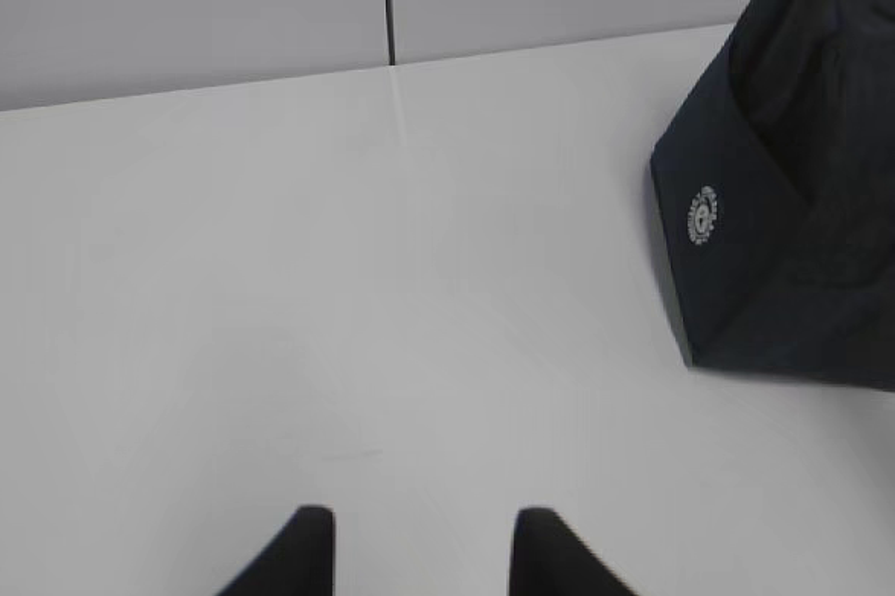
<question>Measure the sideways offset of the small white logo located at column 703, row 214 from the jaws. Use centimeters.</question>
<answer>16.4 to the right</answer>
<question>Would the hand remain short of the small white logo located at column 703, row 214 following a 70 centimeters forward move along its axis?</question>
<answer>No</answer>
